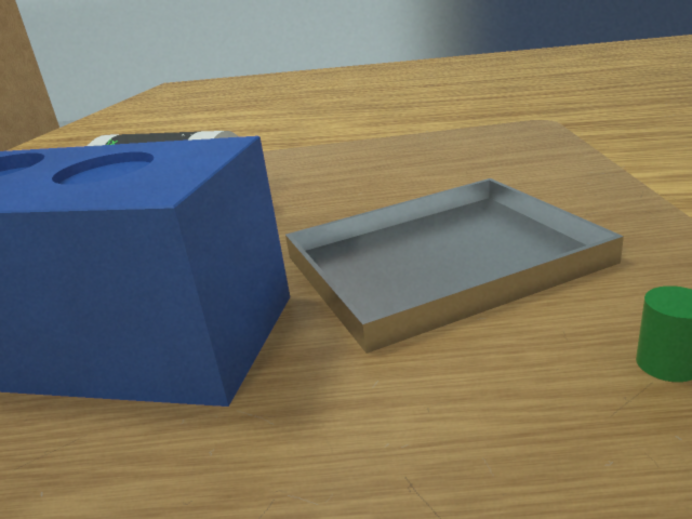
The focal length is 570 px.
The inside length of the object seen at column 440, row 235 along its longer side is 10.9 cm.
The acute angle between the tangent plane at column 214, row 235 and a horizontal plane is 90°.
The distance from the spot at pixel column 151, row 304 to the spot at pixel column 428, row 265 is 12.0 cm.
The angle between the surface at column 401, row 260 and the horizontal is 0°.
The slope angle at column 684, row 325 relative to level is 90°.
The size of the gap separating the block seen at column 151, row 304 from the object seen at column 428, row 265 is 1.1 cm.
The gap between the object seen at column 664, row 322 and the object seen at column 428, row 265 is 4.5 cm.
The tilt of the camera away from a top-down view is 63°.
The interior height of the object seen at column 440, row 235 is 1.0 cm.
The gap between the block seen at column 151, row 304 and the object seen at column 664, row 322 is 12.4 cm.
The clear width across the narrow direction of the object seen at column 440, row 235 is 8.4 cm.
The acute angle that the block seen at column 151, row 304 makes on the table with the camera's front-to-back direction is 74°.
